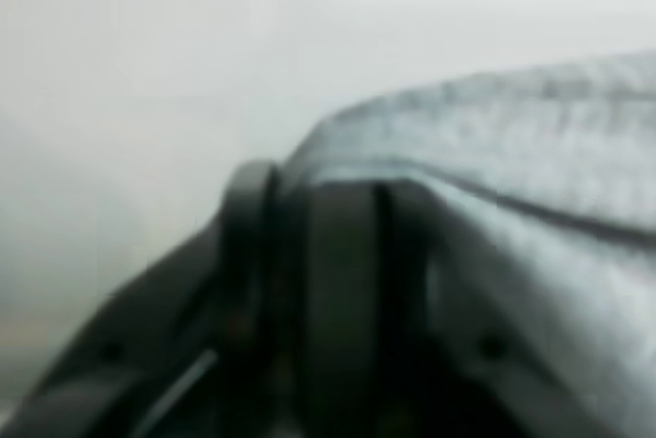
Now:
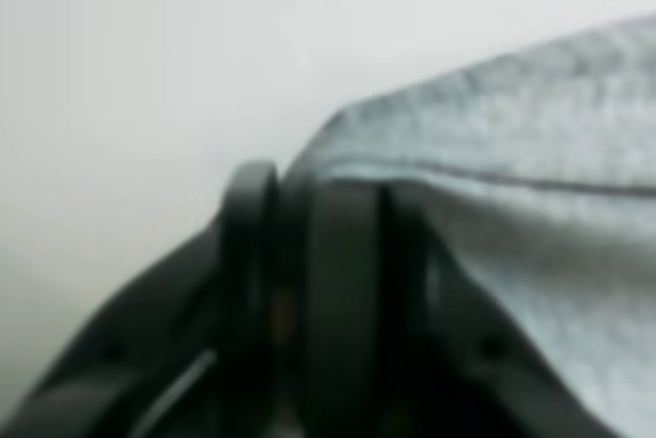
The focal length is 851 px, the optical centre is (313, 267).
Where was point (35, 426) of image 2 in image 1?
on the gripper
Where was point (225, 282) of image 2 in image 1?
on the gripper
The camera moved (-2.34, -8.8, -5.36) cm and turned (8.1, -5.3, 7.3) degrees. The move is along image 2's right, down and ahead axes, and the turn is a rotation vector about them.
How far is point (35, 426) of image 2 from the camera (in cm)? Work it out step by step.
Match in image 1: it moves with the camera, so can't triangulate
Estimated depth ≈ 7.5 cm
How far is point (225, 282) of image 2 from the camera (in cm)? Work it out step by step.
Match in image 1: it moves with the camera, so can't triangulate
Estimated depth ≈ 9.7 cm
